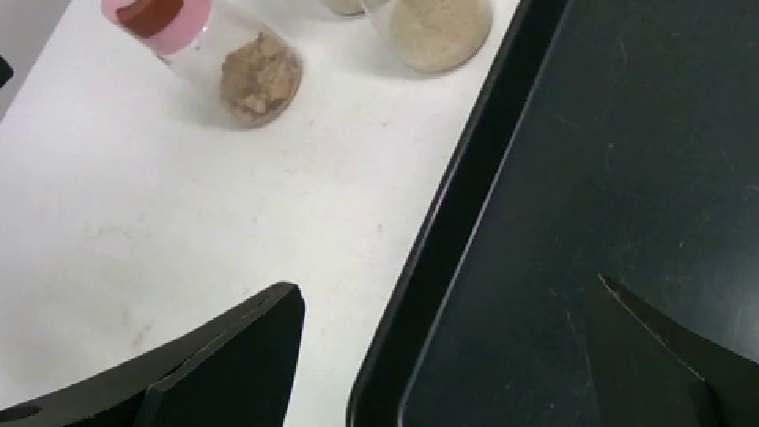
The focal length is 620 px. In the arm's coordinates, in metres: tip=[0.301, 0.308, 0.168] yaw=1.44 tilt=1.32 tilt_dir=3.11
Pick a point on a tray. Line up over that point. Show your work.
Tray: pixel (717, 117)
Going straight down, the gripper lands at: (584, 383)
Error right in the image ≈ 0.076 m
Error up in the image ≈ 0.114 m
Image right, in the arm's axes = (cos(yaw), sin(yaw)) = (cos(1.44), sin(1.44)) = (0.130, 0.991)
Image up, in the arm's axes = (-sin(yaw), cos(yaw)) = (-0.991, 0.130)
Move = error right * image right + error up * image up = 0.076 * (0.130, 0.991) + 0.114 * (-0.991, 0.130) = (-0.103, 0.090) m
Target = tip + move = (0.301, 0.308) + (-0.103, 0.090) = (0.198, 0.398) m
Length of the move = sqrt((-0.103)^2 + 0.090^2) = 0.137 m
Lined up already (within 0.02 m)? 0.137 >= 0.02, so no
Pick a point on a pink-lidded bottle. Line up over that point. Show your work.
Pink-lidded bottle: pixel (216, 46)
Going straight down, the gripper lands at: (584, 383)
Error right in the image ≈ -0.176 m
Error up in the image ≈ 0.192 m
Image right, in the arm's axes = (cos(yaw), sin(yaw)) = (cos(1.44), sin(1.44)) = (0.130, 0.991)
Image up, in the arm's axes = (-sin(yaw), cos(yaw)) = (-0.991, 0.130)
Move = error right * image right + error up * image up = -0.176 * (0.130, 0.991) + 0.192 * (-0.991, 0.130) = (-0.213, -0.149) m
Target = tip + move = (0.301, 0.308) + (-0.213, -0.149) = (0.088, 0.159) m
Length of the move = sqrt((-0.213)^2 + (-0.149)^2) = 0.260 m
Lined up already (within 0.02 m)? 0.260 >= 0.02, so no
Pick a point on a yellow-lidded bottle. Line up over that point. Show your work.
Yellow-lidded bottle: pixel (430, 10)
Going straight down, the gripper lands at: (584, 383)
Error right in the image ≈ -0.048 m
Error up in the image ≈ 0.183 m
Image right, in the arm's axes = (cos(yaw), sin(yaw)) = (cos(1.44), sin(1.44)) = (0.130, 0.991)
Image up, in the arm's axes = (-sin(yaw), cos(yaw)) = (-0.991, 0.130)
Move = error right * image right + error up * image up = -0.048 * (0.130, 0.991) + 0.183 * (-0.991, 0.130) = (-0.188, -0.024) m
Target = tip + move = (0.301, 0.308) + (-0.188, -0.024) = (0.113, 0.284) m
Length of the move = sqrt((-0.188)^2 + (-0.024)^2) = 0.190 m
Lined up already (within 0.02 m)? 0.190 >= 0.02, so no
